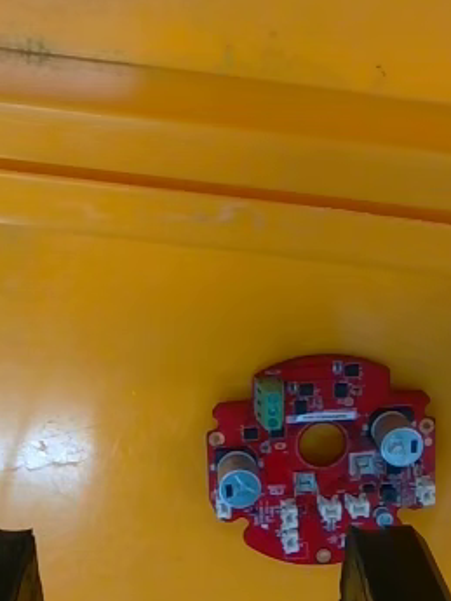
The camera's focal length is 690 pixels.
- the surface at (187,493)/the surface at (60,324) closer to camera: the surface at (60,324)
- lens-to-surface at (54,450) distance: 28.5 cm
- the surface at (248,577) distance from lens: 32.2 cm
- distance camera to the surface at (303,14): 21.8 cm
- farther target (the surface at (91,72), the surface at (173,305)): the surface at (173,305)
